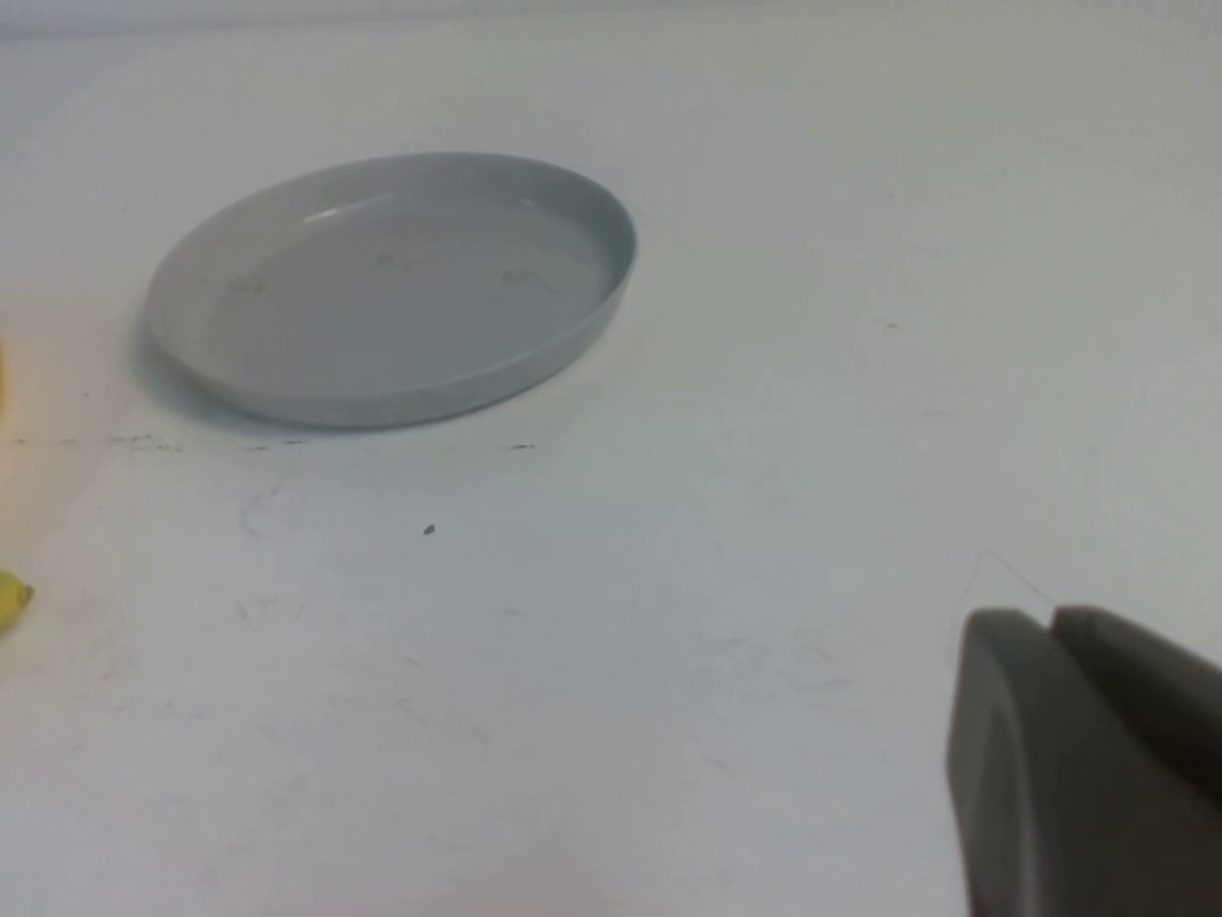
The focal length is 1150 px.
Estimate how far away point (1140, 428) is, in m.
0.36
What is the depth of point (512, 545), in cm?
33.7
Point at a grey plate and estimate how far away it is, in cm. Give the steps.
Position in the image: (390, 289)
Opposite edges: (147, 333), (637, 251)
Size in the image = sqrt((637 - 147)**2 + (333 - 251)**2) = 497 px
Real size ~ 18.0 cm
Depth = focal length * real size / size in the image = 1150 * 18.0 / 497 = 41.6 cm
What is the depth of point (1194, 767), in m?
0.09
